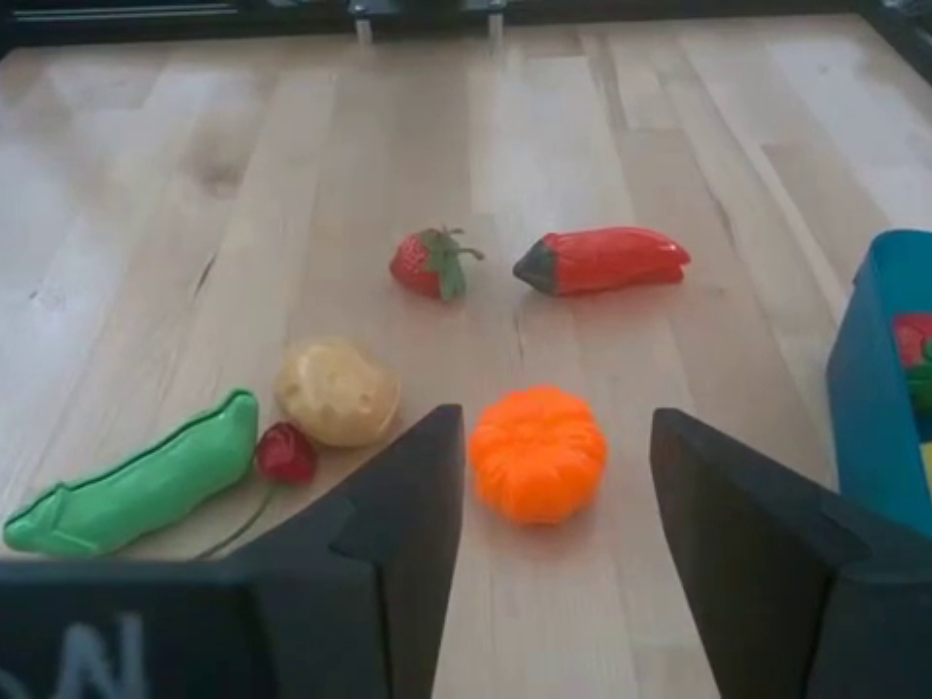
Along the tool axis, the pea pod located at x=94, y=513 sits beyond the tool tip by 9.0 centimetres.
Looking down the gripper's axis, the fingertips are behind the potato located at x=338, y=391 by 12.7 centimetres.
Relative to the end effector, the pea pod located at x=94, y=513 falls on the left.
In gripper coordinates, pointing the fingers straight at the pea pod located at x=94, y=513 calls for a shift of 15.3 centimetres left and 7.8 centimetres down.
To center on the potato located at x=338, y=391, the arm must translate left.
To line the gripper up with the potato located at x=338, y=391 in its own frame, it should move 7.2 centimetres left and 4.7 centimetres down.
